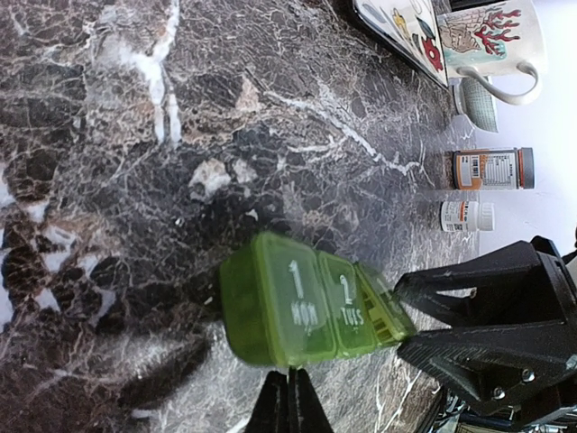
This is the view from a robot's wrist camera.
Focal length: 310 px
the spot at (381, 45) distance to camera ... 20.1 cm
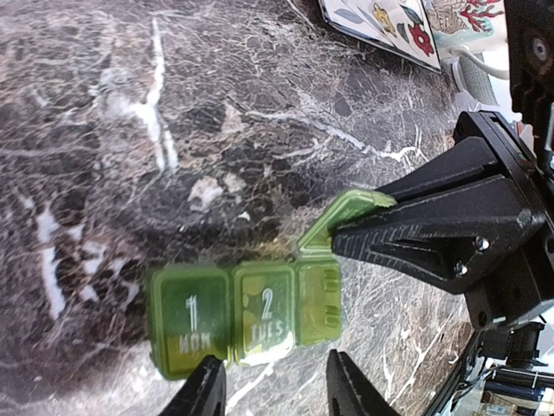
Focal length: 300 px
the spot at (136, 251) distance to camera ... 10.6 cm
